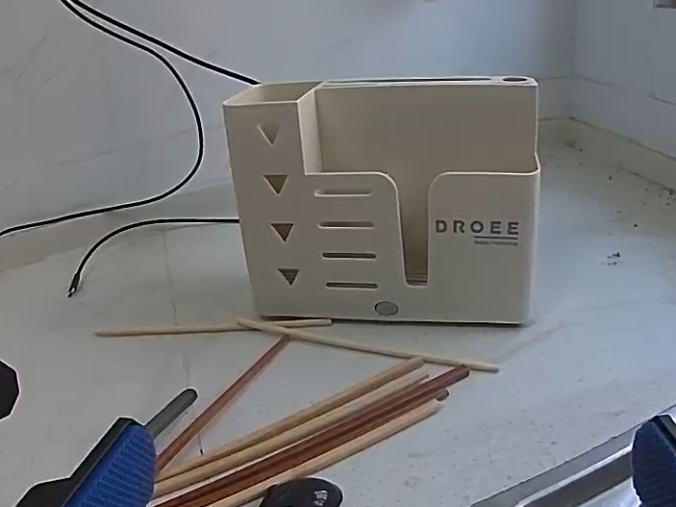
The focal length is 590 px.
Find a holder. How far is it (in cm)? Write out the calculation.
Location: (388, 211)
Edges: (237, 206), (538, 201)
Size in the image = √((538 - 237)² + (206 - 201)²) = 301 px
Actual size ≈ 21.2 cm
Depth = focal length · actual size / size in the image = 590 · 21.2 / 301 = 41.6 cm
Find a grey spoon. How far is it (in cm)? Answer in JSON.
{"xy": [171, 408], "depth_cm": 36.8}
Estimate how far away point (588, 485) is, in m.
0.299
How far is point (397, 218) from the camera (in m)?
0.405
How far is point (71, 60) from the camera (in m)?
0.534
